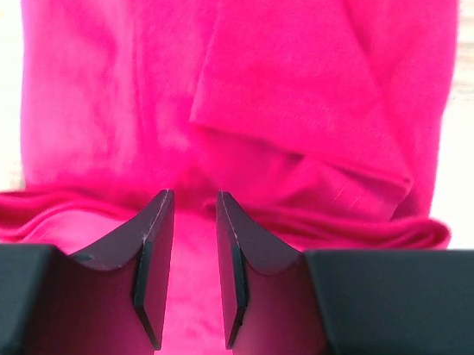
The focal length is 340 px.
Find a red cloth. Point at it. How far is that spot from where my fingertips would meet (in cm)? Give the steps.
Where the fingertips would meet: at (192, 200), depth ≈ 14.9 cm
Red cloth: at (281, 80), depth ≈ 15.5 cm
Ahead = object depth − fingertip depth = 15.5 − 14.9 = 0.6 cm
Right of the fingertips ≈ 4.1 cm
Down from the fingertips ≈ -5.5 cm
Distance = √(ahead² + right² + down²) = √(0.6² + 4.1² + (-5.5)²) = 6.9 cm
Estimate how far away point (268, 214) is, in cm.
16.0
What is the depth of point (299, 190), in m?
0.156
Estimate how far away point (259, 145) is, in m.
0.164
